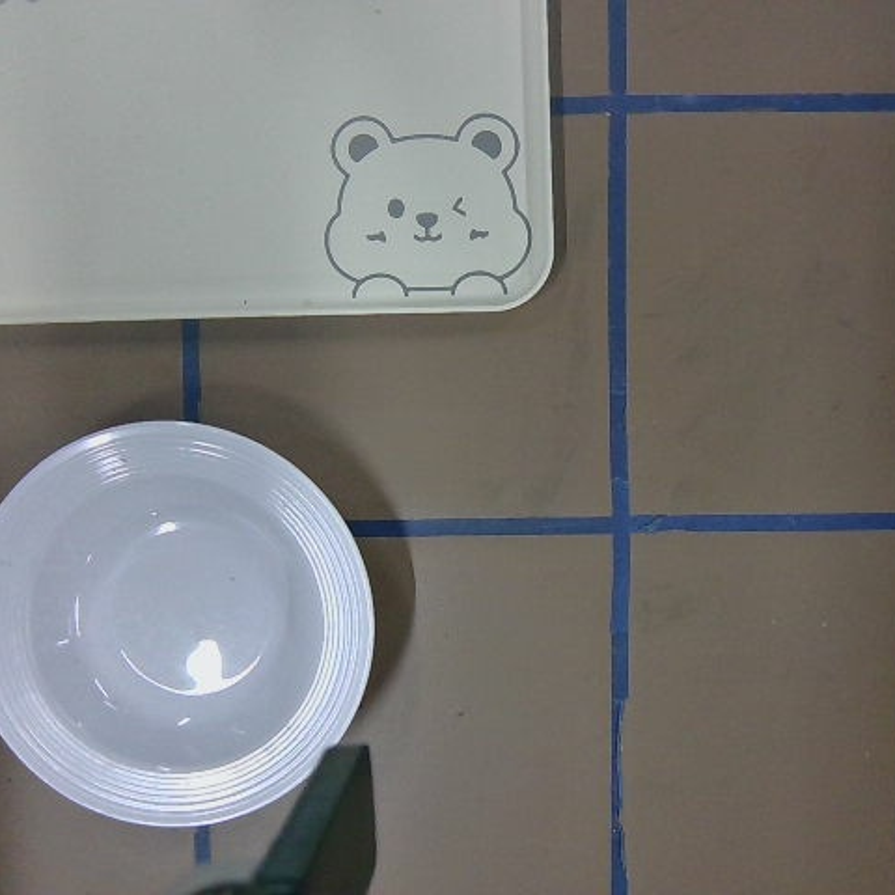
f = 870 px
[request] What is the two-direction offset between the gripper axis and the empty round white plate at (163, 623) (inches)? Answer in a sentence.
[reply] Aligning the claw with the empty round white plate at (163, 623) in the gripper's own frame takes 9.6 inches to the left and 3.1 inches down.
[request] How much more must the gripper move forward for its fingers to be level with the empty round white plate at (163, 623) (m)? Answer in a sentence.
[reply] Counting only the direction the gripper points, the empty round white plate at (163, 623) is ahead of the jaw tips by 0.327 meters.
